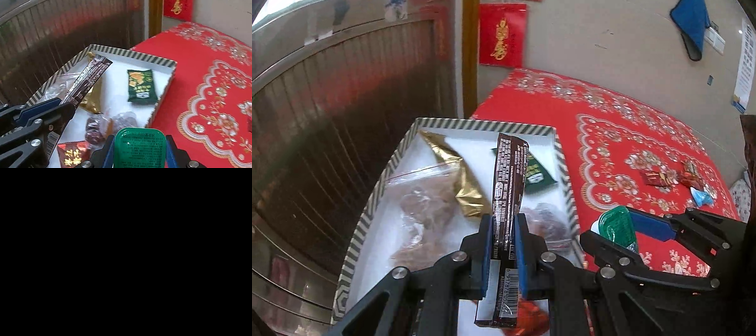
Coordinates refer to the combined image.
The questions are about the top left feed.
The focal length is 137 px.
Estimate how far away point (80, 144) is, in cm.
17.6
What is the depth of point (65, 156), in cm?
15.6
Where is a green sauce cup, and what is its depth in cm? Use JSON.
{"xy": [139, 156], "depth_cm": 10.5}
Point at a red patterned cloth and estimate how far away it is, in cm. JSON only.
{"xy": [240, 77], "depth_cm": 28.8}
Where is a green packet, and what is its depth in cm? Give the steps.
Location: (141, 86)
Edges: (128, 87), (155, 86)
Size in pixels = sqrt((155 - 128)^2 + (87 - 86)^2) = 27 px
Real size ≈ 4.9 cm
Depth = focal length * real size / size in pixels = 137 * 4.9 / 27 = 24.9 cm
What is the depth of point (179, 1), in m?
0.522
